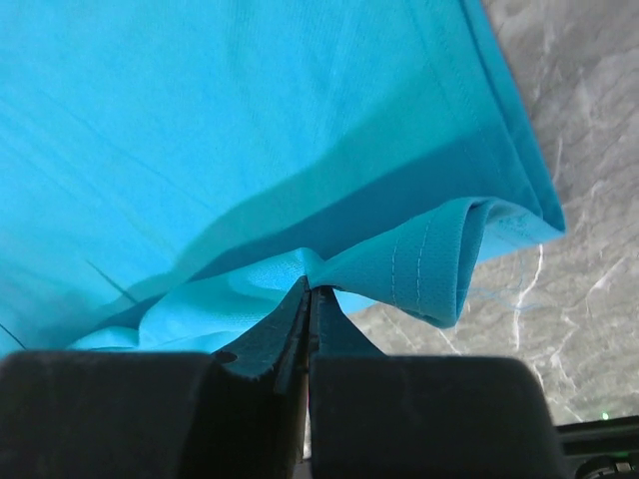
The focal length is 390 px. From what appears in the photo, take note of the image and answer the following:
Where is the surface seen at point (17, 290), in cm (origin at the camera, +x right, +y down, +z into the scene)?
(-27.9, 4.8, 34.9)

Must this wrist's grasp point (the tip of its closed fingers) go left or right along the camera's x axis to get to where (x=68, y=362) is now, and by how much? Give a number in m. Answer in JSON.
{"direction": "left", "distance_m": 0.017}

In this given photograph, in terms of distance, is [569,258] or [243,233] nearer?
[569,258]

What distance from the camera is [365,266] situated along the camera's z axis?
5.51 inches

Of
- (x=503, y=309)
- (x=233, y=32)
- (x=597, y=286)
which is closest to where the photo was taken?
(x=233, y=32)

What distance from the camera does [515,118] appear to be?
168mm

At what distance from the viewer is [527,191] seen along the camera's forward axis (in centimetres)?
18.1

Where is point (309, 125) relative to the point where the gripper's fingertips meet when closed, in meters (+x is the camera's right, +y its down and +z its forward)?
(-0.004, -0.074, 0.045)

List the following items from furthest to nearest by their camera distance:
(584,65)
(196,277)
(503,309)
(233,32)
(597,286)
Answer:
(196,277), (503,309), (597,286), (233,32), (584,65)

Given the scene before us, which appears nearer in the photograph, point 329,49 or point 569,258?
point 329,49

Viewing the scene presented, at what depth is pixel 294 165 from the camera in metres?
0.209

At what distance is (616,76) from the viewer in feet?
0.496

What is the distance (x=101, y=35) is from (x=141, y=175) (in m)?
0.077

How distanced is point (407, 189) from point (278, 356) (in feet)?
0.466

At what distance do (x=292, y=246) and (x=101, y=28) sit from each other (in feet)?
0.494

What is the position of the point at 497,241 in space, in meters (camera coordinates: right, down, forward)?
(0.083, 0.002, 0.191)

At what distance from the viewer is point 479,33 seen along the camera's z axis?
155 millimetres

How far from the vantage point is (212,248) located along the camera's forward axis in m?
0.258

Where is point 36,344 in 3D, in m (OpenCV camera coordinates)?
(-0.297, 0.109, 0.396)

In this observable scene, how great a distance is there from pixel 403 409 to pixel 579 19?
0.173 metres

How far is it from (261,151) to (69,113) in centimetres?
12.1

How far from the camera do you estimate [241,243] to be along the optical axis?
0.249 m

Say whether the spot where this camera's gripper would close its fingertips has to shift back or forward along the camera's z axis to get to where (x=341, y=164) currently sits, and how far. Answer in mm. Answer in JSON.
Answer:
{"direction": "forward", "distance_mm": 52}

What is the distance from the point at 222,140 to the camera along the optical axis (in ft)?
0.695

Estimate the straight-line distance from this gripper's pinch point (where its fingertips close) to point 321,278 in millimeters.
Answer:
11

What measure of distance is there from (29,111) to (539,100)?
0.279 meters

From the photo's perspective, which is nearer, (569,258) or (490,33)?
(490,33)
